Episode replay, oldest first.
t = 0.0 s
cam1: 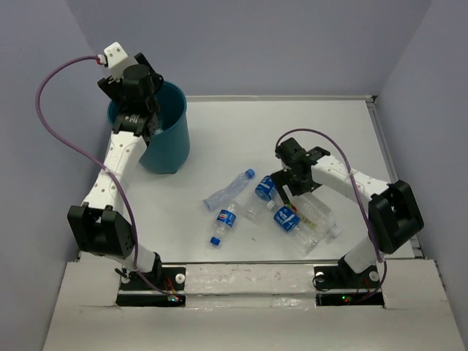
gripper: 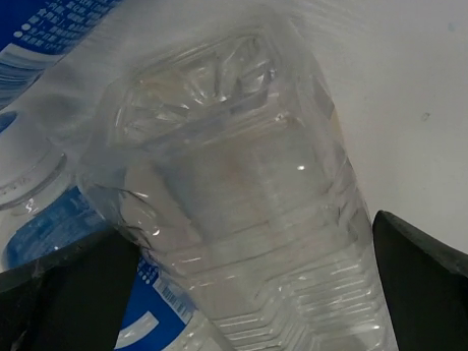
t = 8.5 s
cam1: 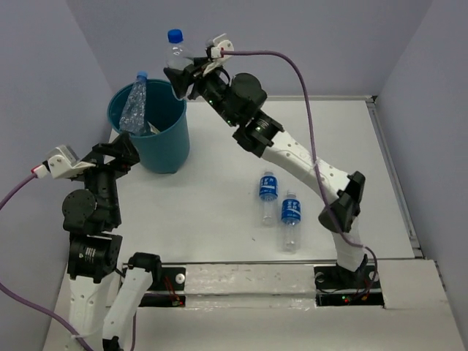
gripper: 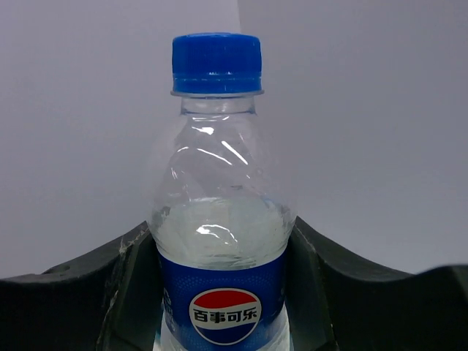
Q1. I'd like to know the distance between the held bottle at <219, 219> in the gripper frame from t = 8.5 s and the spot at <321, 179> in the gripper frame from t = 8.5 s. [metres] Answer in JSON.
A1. {"value_m": 0.514}

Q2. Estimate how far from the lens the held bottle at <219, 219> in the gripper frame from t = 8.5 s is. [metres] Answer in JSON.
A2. {"value_m": 0.101}

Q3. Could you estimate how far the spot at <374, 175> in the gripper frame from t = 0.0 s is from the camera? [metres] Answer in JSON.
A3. {"value_m": 0.216}

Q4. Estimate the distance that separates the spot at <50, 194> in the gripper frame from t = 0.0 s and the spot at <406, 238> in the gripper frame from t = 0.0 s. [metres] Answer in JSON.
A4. {"value_m": 0.125}

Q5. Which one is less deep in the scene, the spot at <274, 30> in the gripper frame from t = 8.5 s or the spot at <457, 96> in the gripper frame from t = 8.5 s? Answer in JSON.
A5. {"value": "spot at <457, 96> in the gripper frame from t = 8.5 s"}

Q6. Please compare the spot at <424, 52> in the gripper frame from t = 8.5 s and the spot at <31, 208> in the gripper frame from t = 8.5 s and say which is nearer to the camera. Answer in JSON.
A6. {"value": "spot at <424, 52> in the gripper frame from t = 8.5 s"}

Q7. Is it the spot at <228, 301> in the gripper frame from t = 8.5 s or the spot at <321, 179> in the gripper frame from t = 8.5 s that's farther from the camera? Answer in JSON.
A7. {"value": "spot at <321, 179> in the gripper frame from t = 8.5 s"}

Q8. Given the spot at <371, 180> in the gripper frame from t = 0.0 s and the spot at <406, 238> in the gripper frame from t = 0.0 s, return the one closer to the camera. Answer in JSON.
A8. {"value": "spot at <406, 238> in the gripper frame from t = 0.0 s"}

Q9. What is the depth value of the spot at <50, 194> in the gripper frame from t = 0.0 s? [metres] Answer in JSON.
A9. {"value_m": 0.155}

